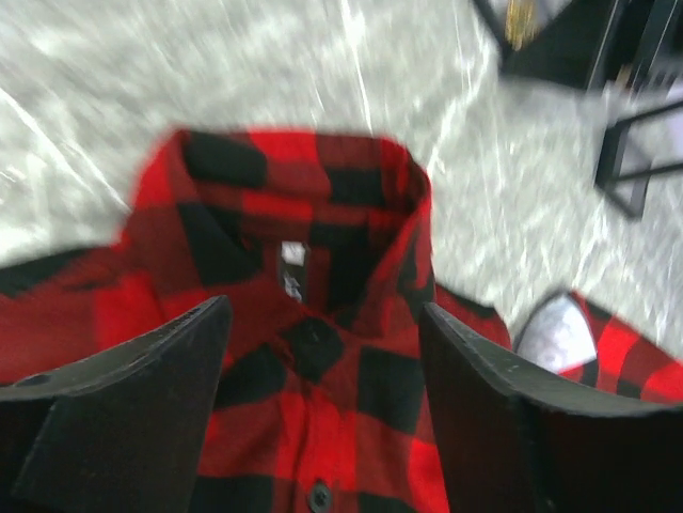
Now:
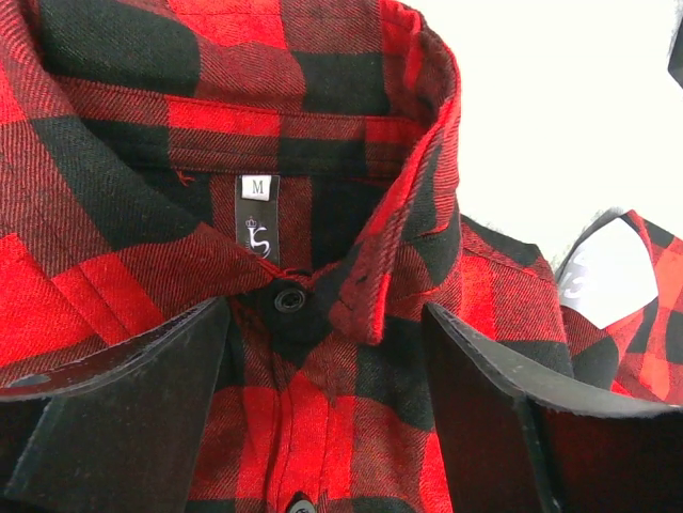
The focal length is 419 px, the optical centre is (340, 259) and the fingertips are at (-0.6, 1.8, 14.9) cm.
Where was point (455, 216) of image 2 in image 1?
[430, 278]
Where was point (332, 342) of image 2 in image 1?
[341, 368]
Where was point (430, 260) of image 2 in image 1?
[413, 306]
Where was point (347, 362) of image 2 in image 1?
[351, 385]
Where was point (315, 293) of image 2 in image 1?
[332, 327]
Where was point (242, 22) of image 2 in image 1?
[293, 149]
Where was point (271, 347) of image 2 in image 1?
[297, 370]
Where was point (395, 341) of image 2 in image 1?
[386, 369]
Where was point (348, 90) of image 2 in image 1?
[357, 192]
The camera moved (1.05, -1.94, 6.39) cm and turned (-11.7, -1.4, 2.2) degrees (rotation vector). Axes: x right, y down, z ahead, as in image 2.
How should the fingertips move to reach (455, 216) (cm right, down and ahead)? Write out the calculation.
Match in image 1: (430, 278)
Lens distortion: small
Corrected for the turn = (430, 278) rotated by (11.7, 1.4, -2.2) degrees = (441, 188)
Shift in y = 188 - 216 = -28 px
Pixels from centre = 188 - 259 = -71 px
Depth = (focal length · move down - pixels from centre · move ahead) / shift = (419 · (-1.94) - (-71) · 6.39) / (-28) = (-812.86 - (-453.69)) / (-28) = -359.17 / (-28) = 12.8 cm
Right of the camera = (x - centre x) · depth / focal length = (455 - 340) · 12.8 / 419 = 3.5 cm
Down from the camera = (y - centre y) · depth / focal length = (216 - 259) · 12.8 / 419 = -1.3 cm
From the fingertips = (right, down, depth) - fingertips = (3.5, -1.3, 12.8) - (-0.6, 1.8, 14.9) = (4.1, -3.1, -2.1) cm
Between the fingers? no
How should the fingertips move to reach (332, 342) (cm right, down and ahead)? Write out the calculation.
Match in image 1: (341, 368)
Lens distortion: small
Corrected for the turn = (341, 368) rotated by (11.7, 1.4, -2.2) degrees = (354, 280)
Shift in y = 280 - 342 = -62 px
Pixels from centre = 280 - 259 = 21 px
Depth = (focal length · move down - pixels from centre · move ahead) / shift = (419 · (-1.94) - 21 · 6.39) / (-62) = (-812.86 - 134.19) / (-62) = -947.05 / (-62) = 15.3 cm
Right of the camera = (x - centre x) · depth / focal length = (332 - 340) · 15.3 / 419 = -0.3 cm
Down from the camera = (y - centre y) · depth / focal length = (342 - 259) · 15.3 / 419 = 3.0 cm
From the fingertips = (right, down, depth) - fingertips = (-0.3, 3.0, 15.3) - (-0.6, 1.8, 14.9) = (0.3, 1.2, 0.4) cm
Between the fingers? maybe
